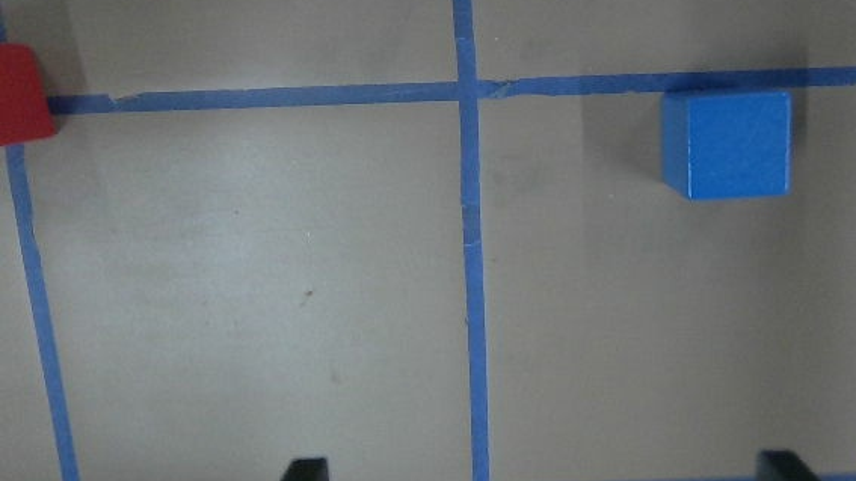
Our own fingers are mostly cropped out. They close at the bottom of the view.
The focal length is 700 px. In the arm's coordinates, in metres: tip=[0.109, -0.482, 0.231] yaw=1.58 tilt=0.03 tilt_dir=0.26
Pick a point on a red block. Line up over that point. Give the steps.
Red block: at (24, 113)
Where the gripper would land: (505, 262)
Offset right in the picture ≈ -0.240 m
Offset up in the picture ≈ 0.087 m
Picture right, in the arm's axes = (cos(yaw), sin(yaw)) = (cos(1.58), sin(1.58)) = (-0.009, 1.000)
Picture up, in the arm's axes = (-sin(yaw), cos(yaw)) = (-1.000, -0.009)
Move = offset right × picture right + offset up × picture up = -0.240 × (-0.009, 1.000) + 0.087 × (-1.000, -0.009) = (-0.085, -0.241) m
Goal = tip + move = (0.109, -0.482) + (-0.085, -0.241) = (0.024, -0.723) m
Distance to move = √((-0.085)² + (-0.241)²) = 0.256 m
Already lined up (within 0.02 m)? 0.256 ≥ 0.02, so no
